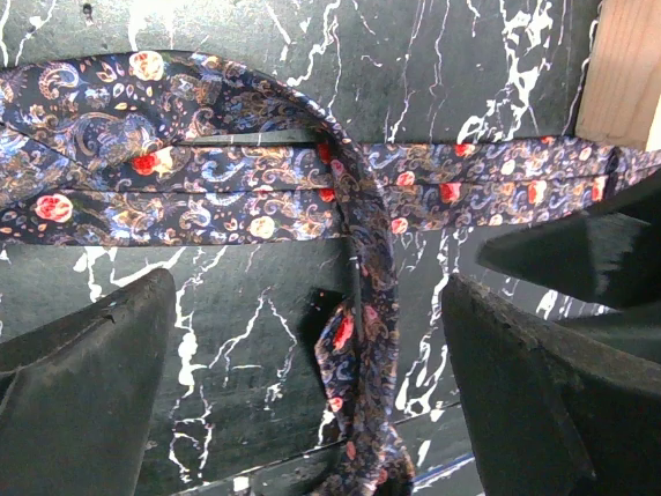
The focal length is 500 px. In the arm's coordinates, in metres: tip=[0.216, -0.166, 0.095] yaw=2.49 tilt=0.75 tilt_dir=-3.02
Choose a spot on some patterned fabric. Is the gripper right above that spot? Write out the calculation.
Patterned fabric: at (32, 154)
Going straight down, the gripper lands at: (204, 206)
Gap right in the picture ≈ -0.061 m
Gap up in the picture ≈ 0.037 m
Picture right, in the arm's axes = (cos(yaw), sin(yaw)) = (cos(2.49), sin(2.49)) = (-0.795, 0.606)
Picture up, in the arm's axes = (-sin(yaw), cos(yaw)) = (-0.606, -0.795)
Move = gap right × picture right + gap up × picture up = -0.061 × (-0.795, 0.606) + 0.037 × (-0.606, -0.795) = (0.026, -0.066) m
New position = tip + move = (0.216, -0.166) + (0.026, -0.066) = (0.242, -0.232) m
Distance to move = √(0.026² + (-0.066)²) = 0.071 m
Lined up (within 0.02 m)? 0.071 ≥ 0.02, so no
